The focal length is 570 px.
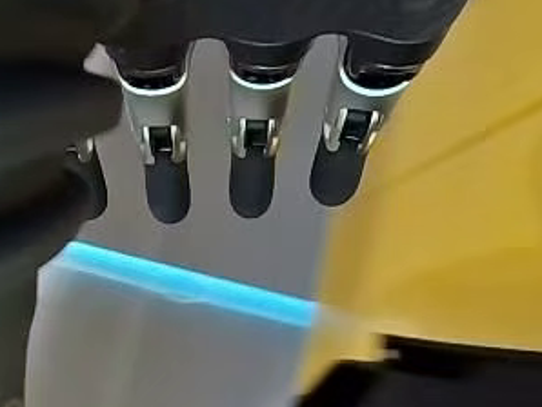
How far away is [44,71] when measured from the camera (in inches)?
2.27

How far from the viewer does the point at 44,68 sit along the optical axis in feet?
0.189

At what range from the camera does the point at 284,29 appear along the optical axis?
9.9 cm

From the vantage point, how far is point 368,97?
15.8 cm

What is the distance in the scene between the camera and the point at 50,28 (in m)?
0.056

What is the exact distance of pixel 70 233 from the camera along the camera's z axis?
67mm

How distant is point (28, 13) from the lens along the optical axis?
0.053 metres

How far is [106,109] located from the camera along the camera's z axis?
0.213 ft

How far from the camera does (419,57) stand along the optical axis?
136 mm
